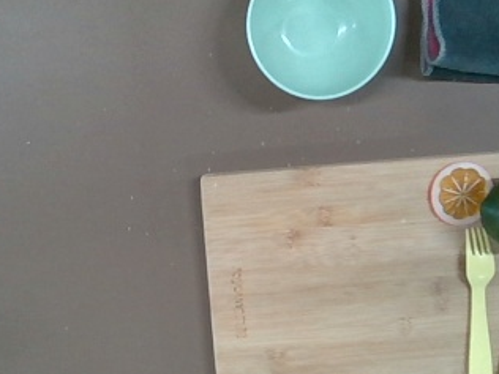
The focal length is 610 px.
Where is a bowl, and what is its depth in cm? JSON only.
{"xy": [321, 19], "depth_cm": 52.4}
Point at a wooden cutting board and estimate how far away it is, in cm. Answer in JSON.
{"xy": [338, 281], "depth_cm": 56.1}
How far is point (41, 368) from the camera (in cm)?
58.9
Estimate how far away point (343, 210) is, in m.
0.551
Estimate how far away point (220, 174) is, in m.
0.559
